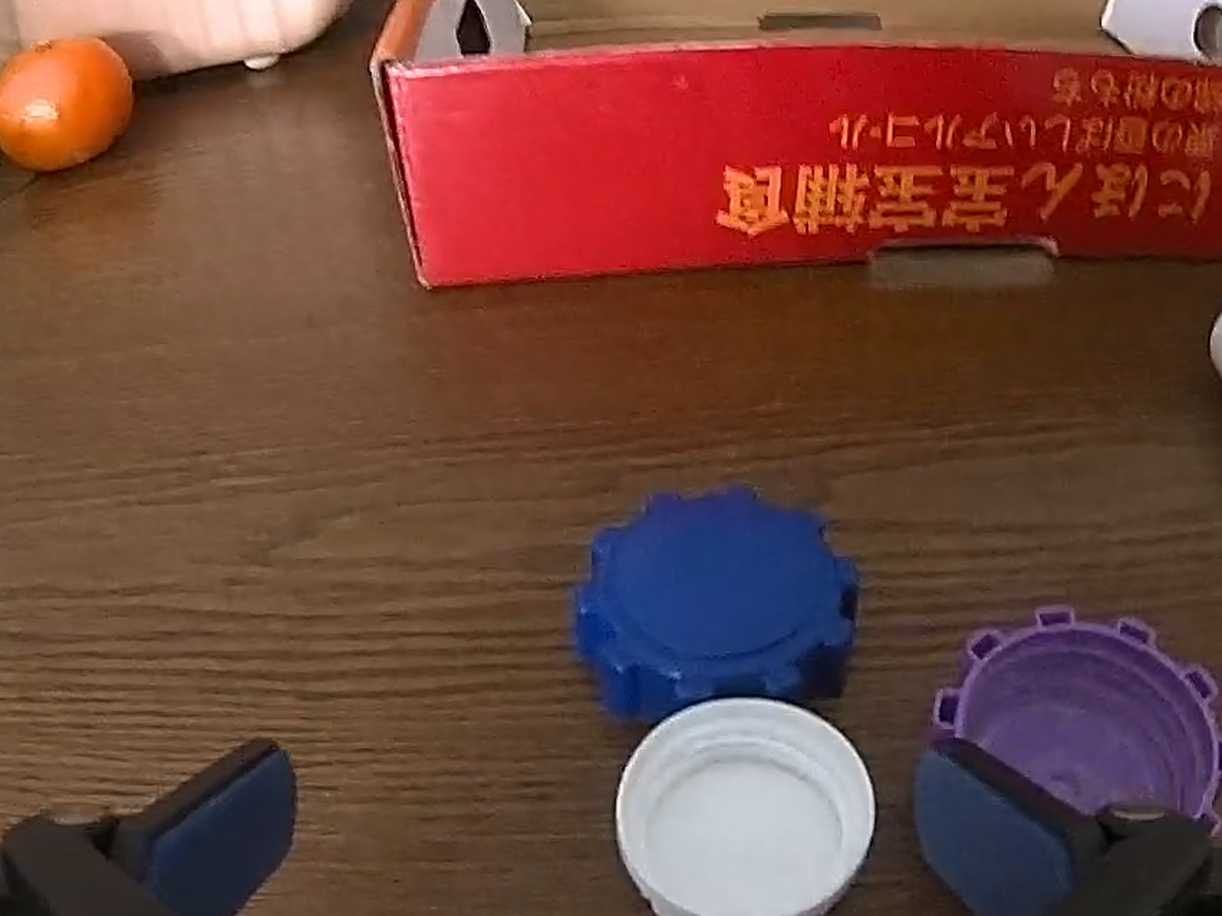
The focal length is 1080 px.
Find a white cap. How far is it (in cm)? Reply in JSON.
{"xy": [745, 840], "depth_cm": 16.1}
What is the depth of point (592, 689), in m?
0.202
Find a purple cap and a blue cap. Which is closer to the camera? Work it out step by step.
Purple cap: pixel (1090, 725), depth ≈ 16.7 cm
Blue cap: pixel (717, 603), depth ≈ 19.4 cm
Compare the depths: 16.7 < 19.4
Closer: purple cap
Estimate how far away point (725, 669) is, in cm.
18.4
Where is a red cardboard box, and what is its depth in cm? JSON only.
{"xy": [903, 180], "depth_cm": 28.4}
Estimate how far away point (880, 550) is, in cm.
22.4
